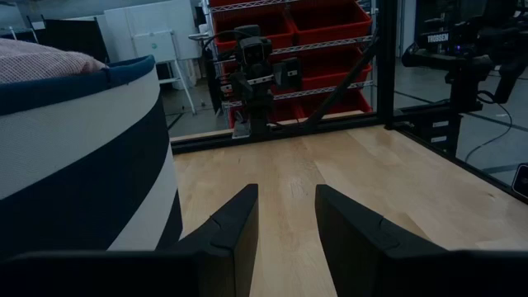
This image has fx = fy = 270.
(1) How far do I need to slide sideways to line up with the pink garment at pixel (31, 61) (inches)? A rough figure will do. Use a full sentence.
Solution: The horizontal offset in the image from the tool tip to the pink garment at pixel (31, 61) is 4 in left.
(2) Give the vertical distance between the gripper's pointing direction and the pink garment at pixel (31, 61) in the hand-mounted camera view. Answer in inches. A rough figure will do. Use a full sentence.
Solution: The up/down move of the end effector in its own frame that lines it up with the pink garment at pixel (31, 61) is 2 in up.
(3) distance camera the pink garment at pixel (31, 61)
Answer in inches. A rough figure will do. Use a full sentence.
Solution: Measured from the camera, the pink garment at pixel (31, 61) is 4 in away.
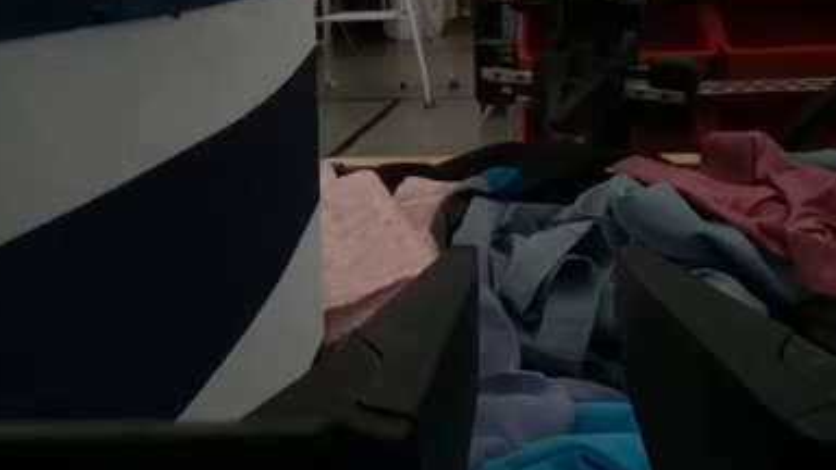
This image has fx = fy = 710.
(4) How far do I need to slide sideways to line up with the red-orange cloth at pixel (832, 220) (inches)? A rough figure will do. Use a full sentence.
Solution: The horizontal offset in the image from the tool tip to the red-orange cloth at pixel (832, 220) is 8 in right.
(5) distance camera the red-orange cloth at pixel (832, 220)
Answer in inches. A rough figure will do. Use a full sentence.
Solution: Measured from the camera, the red-orange cloth at pixel (832, 220) is 17 in away.
